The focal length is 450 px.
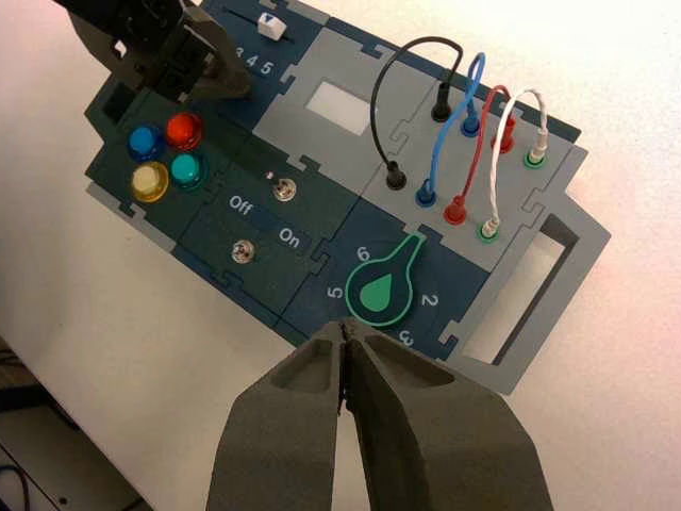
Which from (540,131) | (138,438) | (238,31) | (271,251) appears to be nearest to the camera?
(540,131)

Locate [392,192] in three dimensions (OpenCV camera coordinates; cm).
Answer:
(3.4, -4.3, 30.8)

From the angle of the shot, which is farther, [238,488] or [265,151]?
[265,151]

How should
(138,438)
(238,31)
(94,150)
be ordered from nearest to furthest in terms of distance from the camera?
1. (238,31)
2. (138,438)
3. (94,150)

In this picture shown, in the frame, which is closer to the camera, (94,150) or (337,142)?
(337,142)

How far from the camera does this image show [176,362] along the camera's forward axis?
1.327 ft

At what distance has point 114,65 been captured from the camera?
23.7cm

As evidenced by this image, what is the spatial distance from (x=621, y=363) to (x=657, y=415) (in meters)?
0.04

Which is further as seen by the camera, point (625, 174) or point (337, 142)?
point (625, 174)

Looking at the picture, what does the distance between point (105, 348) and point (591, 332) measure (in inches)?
16.48

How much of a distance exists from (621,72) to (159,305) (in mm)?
445

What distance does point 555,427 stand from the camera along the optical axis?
33.4cm

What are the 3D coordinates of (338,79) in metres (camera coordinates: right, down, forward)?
(-0.002, -0.130, 0.331)

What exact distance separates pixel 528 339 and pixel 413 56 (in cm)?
20.7

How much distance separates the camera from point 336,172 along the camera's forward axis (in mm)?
318

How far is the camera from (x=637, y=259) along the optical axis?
0.35m

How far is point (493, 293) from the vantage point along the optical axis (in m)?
0.28

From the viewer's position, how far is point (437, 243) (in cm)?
29.6

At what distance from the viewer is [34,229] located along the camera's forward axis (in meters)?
0.46

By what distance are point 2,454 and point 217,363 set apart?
0.31 meters

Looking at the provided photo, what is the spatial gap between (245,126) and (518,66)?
23.9 cm

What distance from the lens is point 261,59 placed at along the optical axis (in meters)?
0.35

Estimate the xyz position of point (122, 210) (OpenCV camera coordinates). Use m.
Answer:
(-0.172, -0.036, 0.347)
